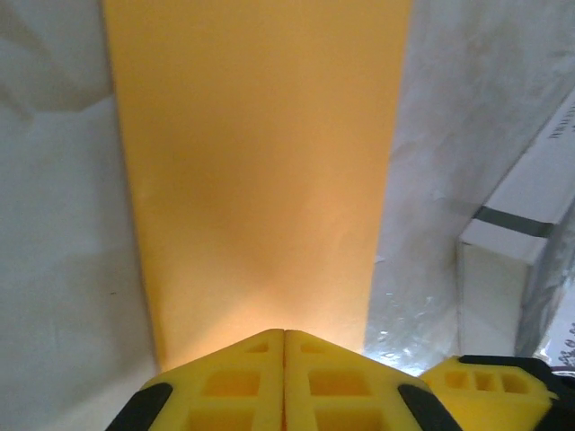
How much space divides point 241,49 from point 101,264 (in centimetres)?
5.9

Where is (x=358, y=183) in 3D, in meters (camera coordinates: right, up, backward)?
(0.028, 0.013, -0.130)

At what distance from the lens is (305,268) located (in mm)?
125

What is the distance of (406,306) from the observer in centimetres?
19.4

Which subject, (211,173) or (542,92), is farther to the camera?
(542,92)

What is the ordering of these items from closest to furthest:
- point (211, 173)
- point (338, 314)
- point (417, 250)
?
point (211, 173), point (338, 314), point (417, 250)

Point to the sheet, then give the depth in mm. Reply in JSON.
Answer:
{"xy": [260, 171], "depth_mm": 98}

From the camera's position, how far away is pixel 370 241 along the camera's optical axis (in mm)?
148

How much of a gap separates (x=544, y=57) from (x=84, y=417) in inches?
11.45

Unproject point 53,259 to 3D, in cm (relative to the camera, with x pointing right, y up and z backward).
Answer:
(-4.6, -0.8, -7.0)

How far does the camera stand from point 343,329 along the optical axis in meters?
0.156

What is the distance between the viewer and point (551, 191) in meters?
0.220

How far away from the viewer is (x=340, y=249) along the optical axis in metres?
0.135

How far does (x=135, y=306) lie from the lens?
3.38 inches

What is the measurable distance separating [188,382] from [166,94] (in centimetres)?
5.8

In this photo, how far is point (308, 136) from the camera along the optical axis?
4.18 inches

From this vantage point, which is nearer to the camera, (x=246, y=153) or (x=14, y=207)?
(x=14, y=207)

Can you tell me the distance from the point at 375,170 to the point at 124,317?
0.099m
